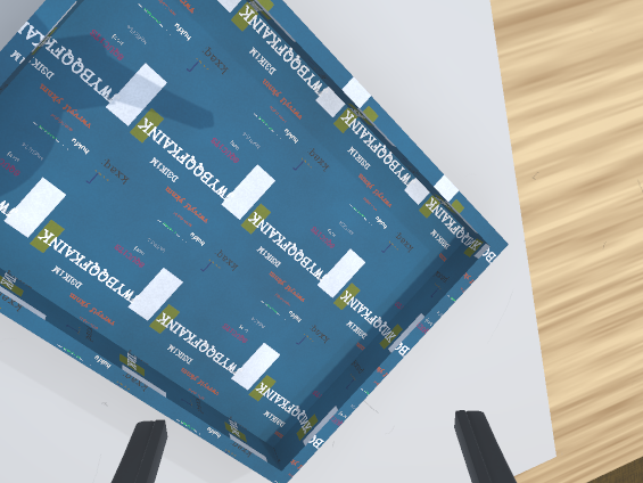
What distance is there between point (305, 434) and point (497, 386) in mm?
121

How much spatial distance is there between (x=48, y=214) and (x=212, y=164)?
0.071m

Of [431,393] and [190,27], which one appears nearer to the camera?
[190,27]

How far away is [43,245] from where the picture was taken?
0.258 meters

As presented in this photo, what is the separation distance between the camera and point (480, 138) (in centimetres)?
30.4

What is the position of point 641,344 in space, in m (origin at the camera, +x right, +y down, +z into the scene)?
(0.199, 0.064, 0.381)

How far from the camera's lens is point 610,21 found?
30.6cm

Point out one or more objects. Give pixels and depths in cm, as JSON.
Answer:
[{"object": "tray", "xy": [206, 206], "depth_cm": 27.3}]

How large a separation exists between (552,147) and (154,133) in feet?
0.661

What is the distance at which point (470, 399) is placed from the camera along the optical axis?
0.354 meters

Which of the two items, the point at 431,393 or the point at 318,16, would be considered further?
the point at 431,393

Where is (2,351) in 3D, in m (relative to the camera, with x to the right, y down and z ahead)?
(-0.140, 0.048, 0.270)

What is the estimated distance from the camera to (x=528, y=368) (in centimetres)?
35.9

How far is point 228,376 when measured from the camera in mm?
302

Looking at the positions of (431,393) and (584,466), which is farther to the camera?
(584,466)

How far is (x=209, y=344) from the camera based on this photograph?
0.294 m

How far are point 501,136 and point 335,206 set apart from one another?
93mm

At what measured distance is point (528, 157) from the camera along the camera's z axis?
317mm
